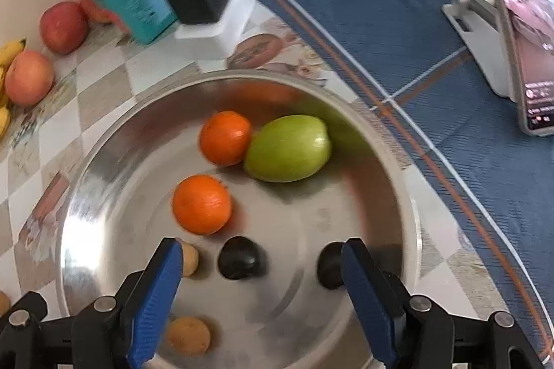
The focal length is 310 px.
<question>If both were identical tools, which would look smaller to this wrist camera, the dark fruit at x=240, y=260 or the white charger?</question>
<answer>the white charger</answer>
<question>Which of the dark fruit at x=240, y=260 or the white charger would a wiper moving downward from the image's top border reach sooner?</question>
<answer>the white charger</answer>
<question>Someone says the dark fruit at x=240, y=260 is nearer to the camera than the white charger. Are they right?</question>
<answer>yes</answer>
